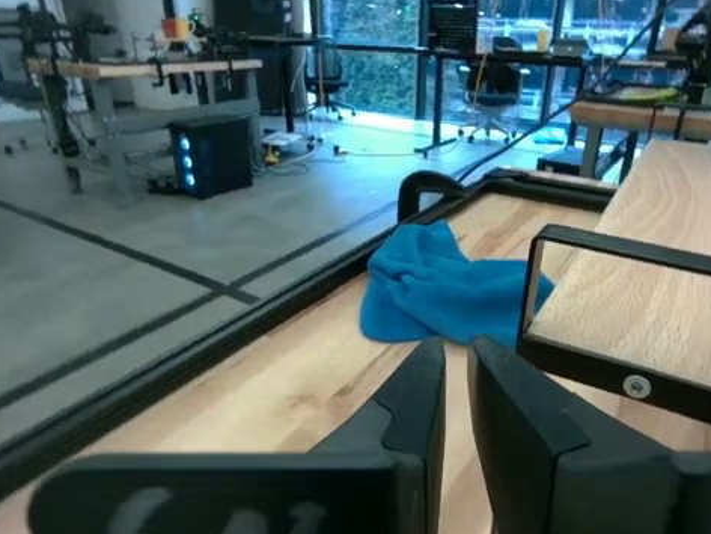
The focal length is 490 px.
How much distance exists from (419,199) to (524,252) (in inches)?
8.30

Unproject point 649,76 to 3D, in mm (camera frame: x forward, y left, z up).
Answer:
(2134, -1371, 890)

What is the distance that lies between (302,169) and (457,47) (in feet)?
5.11

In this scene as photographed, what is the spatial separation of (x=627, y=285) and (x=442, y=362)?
0.12 m

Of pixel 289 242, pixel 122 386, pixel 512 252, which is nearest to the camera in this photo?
pixel 122 386

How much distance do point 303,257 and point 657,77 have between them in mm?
1907

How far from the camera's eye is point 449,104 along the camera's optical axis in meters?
4.95

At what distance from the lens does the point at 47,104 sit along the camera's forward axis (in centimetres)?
344.1

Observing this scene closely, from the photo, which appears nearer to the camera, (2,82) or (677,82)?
(677,82)

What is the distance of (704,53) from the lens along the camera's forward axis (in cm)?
171.8

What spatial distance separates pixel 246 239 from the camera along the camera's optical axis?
2860mm

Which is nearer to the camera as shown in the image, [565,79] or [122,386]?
[122,386]

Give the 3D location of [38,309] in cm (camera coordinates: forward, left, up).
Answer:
(224.1, 135.8, -18.6)

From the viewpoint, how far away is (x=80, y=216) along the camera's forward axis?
10.616 feet

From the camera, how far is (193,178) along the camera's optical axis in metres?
3.40

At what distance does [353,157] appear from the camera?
4440 millimetres

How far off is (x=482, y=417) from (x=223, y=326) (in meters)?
0.34

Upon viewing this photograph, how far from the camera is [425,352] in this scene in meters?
0.09

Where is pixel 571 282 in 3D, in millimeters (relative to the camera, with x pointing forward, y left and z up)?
(176, -81, -6)

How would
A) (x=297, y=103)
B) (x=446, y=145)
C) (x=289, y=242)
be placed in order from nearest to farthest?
1. (x=289, y=242)
2. (x=446, y=145)
3. (x=297, y=103)

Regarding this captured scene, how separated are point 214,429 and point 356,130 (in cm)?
519.8

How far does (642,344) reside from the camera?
14.0 cm

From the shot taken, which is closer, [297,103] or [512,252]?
[512,252]
